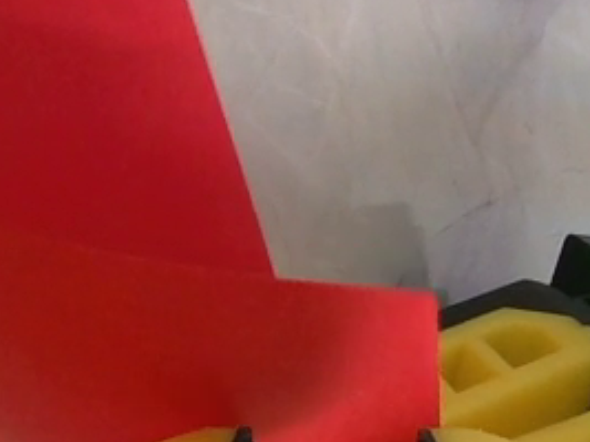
Q: How far is the surface at (396,230) from me, looking through this camera? Measure in m. Round it.
A: 0.17m.
Q: How far is the surface at (295,76) from me, looking through this camera? Measure in m. Round it.
A: 0.14m.
Q: How far is the surface at (195,248) from me, looking through this camera? Measure in m. Round it.
A: 0.13m.
Q: How far is the surface at (454,87) from me, looking through this camera? Measure in m. Round it.
A: 0.17m.
Q: How far is the surface at (485,197) from me, looking through this camera? Measure in m. Round it.
A: 0.19m.
Q: How far is the surface at (275,162) from me, looking through this camera? Measure in m. Round it.
A: 0.14m.
Q: Compute the depth of the surface at (113,140) in camera coordinates. Measure in m. Round it.
A: 0.11m.
